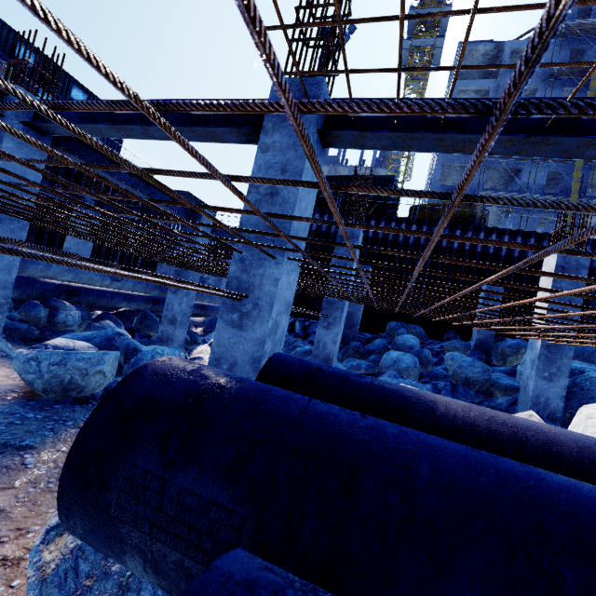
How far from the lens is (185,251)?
4.44m

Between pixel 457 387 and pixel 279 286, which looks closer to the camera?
pixel 279 286

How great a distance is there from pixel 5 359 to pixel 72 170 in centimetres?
1339

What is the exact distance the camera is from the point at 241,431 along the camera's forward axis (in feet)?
2.91

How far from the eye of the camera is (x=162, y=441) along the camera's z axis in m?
0.88

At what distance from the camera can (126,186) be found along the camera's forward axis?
7.07m

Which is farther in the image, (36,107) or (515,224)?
(515,224)

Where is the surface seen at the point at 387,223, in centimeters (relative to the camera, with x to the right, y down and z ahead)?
(460, -384, 1526)

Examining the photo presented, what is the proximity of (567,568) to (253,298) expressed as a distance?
281 cm

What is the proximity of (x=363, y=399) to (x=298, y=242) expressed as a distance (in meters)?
2.22

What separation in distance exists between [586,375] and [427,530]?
874cm

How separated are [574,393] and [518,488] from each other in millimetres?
8102

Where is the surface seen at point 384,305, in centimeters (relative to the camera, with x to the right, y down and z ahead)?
(197, 18, 680)

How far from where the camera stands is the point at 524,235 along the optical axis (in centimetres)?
1348

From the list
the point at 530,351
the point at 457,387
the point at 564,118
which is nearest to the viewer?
the point at 564,118

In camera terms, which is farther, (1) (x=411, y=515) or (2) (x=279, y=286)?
(2) (x=279, y=286)

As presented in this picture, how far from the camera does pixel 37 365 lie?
388 centimetres

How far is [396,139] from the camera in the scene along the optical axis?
3141 mm

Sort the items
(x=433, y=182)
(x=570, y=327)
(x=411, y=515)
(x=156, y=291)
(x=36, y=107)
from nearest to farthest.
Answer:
(x=411, y=515) → (x=36, y=107) → (x=570, y=327) → (x=156, y=291) → (x=433, y=182)

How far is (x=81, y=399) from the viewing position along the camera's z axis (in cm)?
412

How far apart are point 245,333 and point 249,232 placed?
4.04 feet

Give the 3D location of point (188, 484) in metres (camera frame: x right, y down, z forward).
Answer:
(-0.30, 0.51, 0.81)

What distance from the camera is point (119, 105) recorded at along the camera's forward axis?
95 centimetres
